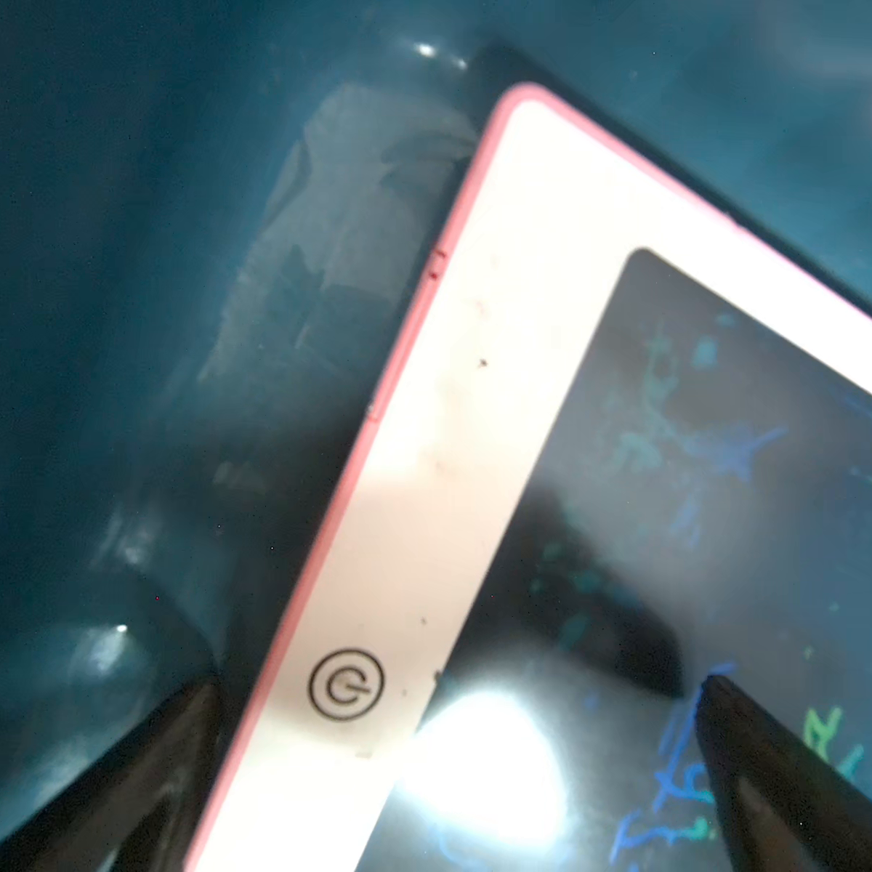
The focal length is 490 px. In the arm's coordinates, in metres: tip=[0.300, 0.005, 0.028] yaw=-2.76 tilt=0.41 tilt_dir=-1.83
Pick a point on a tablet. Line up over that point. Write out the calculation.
Tablet: pixel (671, 479)
Spot straight below the gripper: (458, 699)
Gap right in the picture ≈ 0.043 m
Gap up in the picture ≈ 0.040 m
Picture right, in the arm's axes = (cos(yaw), sin(yaw)) = (cos(-2.76), sin(-2.76)) = (-0.928, -0.372)
Picture up, in the arm's axes = (-sin(yaw), cos(yaw)) = (0.372, -0.928)
Move = gap right × picture right + gap up × picture up = 0.043 × (-0.928, -0.372) + 0.040 × (0.372, -0.928) = (-0.025, -0.053) m
New position = tip + move = (0.300, 0.005) + (-0.025, -0.053) = (0.275, -0.048) m
Distance to move = √((-0.025)² + (-0.053)²) = 0.059 m
Lined up before the move (within 0.02 m)? 0.059 ≥ 0.02, so no
